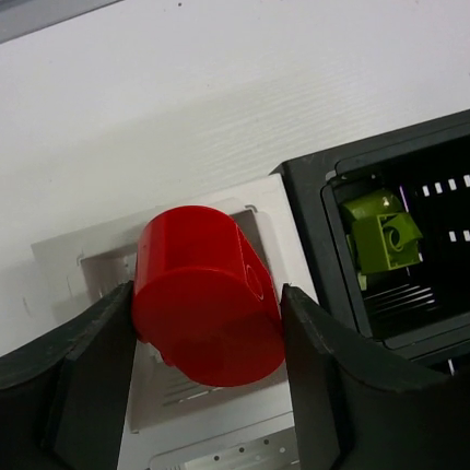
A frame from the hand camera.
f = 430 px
quick check: the black bin located at (304, 224) left or right of the tool tip
Return JSON.
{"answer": "right"}
What is the remaining forward travel for the fingers to reach the black bin located at (304, 224)? (in centimetres) Return JSON.
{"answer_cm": 4.2}
Lateral shift needed to align the end effector with the red rounded lego located at (198, 273)? (in centimetres) Return JSON. Positive means right.
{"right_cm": -0.2}
